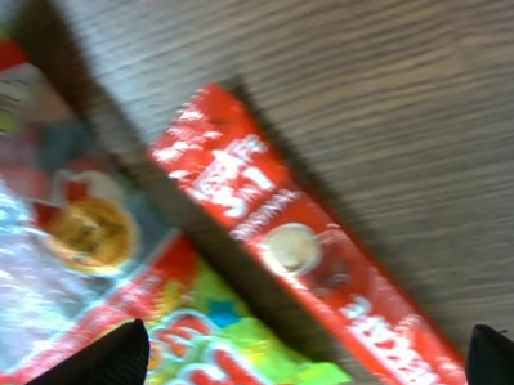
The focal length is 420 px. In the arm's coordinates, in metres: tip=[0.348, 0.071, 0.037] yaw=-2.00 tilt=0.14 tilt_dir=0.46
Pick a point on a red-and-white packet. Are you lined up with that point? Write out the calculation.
Red-and-white packet: at (214, 153)
Where the gripper would land: (321, 256)
Gap right in the picture ~ -0.034 m
Gap up in the picture ~ 0.033 m
Picture right, in the arm's axes = (cos(yaw), sin(yaw)) = (cos(-2.00), sin(-2.00)) = (-0.416, -0.909)
Picture up, in the arm's axes = (-sin(yaw), cos(yaw)) = (0.909, -0.416)
Move = gap right * picture right + gap up * picture up = -0.034 * (-0.416, -0.909) + 0.033 * (0.909, -0.416) = (0.044, 0.017) m
Target = tip + move = (0.348, 0.071) + (0.044, 0.017) = (0.392, 0.088) m
Distance to move = sqrt(0.044**2 + 0.017**2) = 0.047 m
Lined up (within 0.02 m)? 0.047 >= 0.02, so no
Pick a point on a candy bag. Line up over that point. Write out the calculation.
Candy bag: at (45, 258)
Where the gripper would land: (321, 256)
Gap right in the picture ~ -0.076 m
Gap up in the picture ~ 0.008 m
Picture right, in the arm's axes = (cos(yaw), sin(yaw)) = (cos(-2.00), sin(-2.00)) = (-0.416, -0.909)
Picture up, in the arm's axes = (-sin(yaw), cos(yaw)) = (0.909, -0.416)
Move = gap right * picture right + gap up * picture up = -0.076 * (-0.416, -0.909) + 0.008 * (0.909, -0.416) = (0.039, 0.066) m
Target = tip + move = (0.348, 0.071) + (0.039, 0.066) = (0.387, 0.137) m
Distance to move = sqrt(0.039**2 + 0.066**2) = 0.077 m
Lined up already (within 0.02 m)? 0.077 >= 0.02, so no
